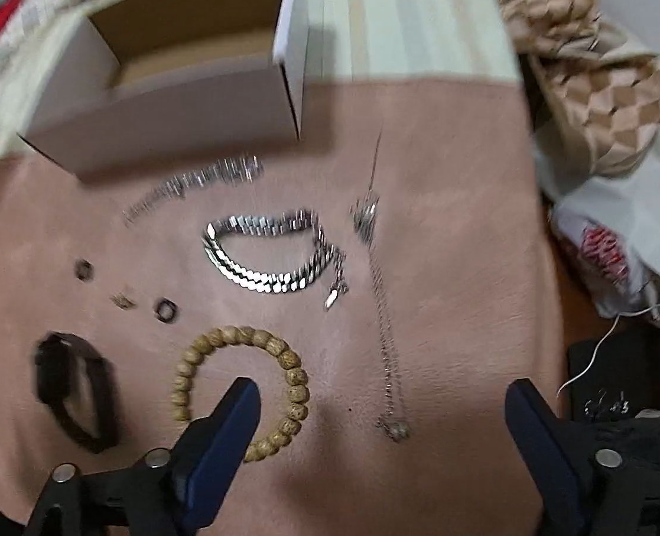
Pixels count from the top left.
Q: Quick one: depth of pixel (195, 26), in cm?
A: about 22.0 centimetres
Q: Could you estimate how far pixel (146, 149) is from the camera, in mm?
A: about 195 millimetres
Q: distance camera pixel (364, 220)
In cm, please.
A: about 19.4 centimetres
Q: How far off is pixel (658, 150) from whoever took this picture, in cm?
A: about 42.9 centimetres
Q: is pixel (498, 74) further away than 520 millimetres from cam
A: no
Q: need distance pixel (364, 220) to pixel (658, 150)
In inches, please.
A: about 25.1 inches
